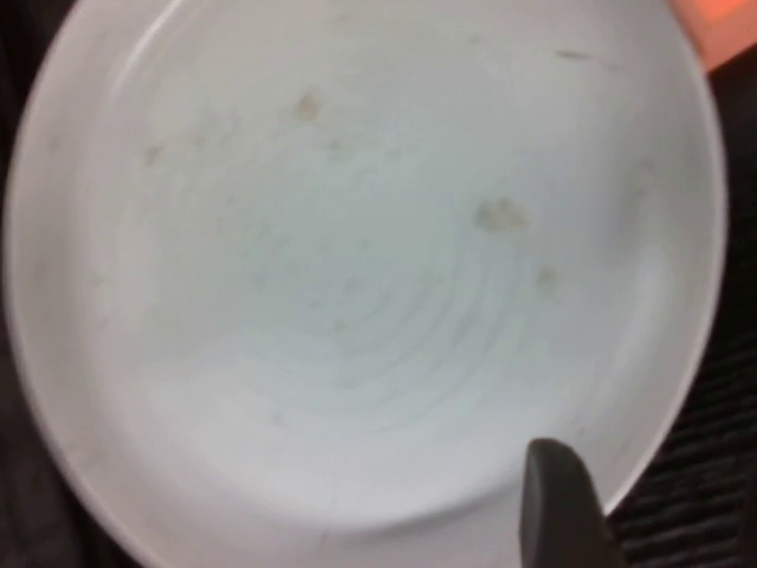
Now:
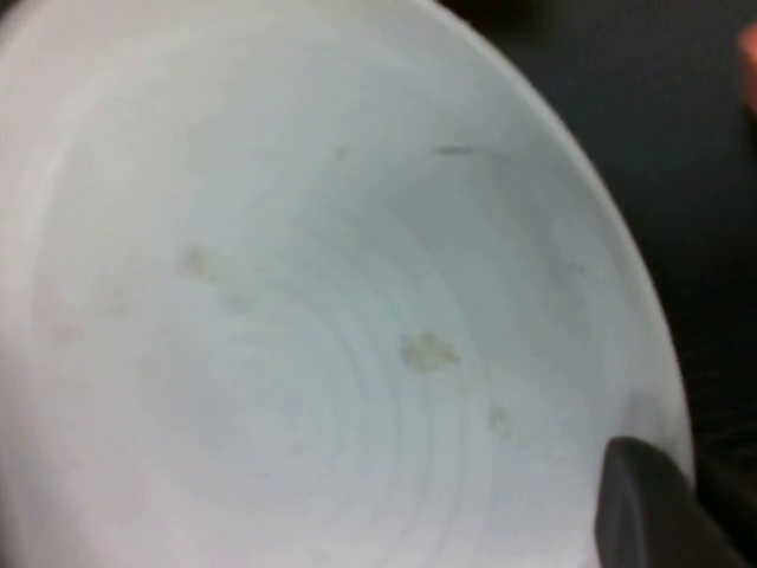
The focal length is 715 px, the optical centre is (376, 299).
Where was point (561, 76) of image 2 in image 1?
out of view
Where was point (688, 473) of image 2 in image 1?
on the gripper
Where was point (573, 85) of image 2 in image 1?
out of view
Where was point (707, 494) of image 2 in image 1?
on the gripper
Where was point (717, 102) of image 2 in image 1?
out of view
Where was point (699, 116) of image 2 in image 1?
out of view
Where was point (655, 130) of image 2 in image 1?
out of view
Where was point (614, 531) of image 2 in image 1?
on the gripper
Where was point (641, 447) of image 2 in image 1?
on the gripper
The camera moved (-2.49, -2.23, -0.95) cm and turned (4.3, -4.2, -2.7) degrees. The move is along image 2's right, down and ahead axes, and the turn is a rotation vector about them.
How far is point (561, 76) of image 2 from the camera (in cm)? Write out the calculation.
In image 1: out of view, so can't triangulate
Estimated depth ≈ 20.9 cm
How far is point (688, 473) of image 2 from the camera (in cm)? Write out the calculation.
In image 1: it moves with the camera, so can't triangulate
Estimated depth ≈ 10.3 cm
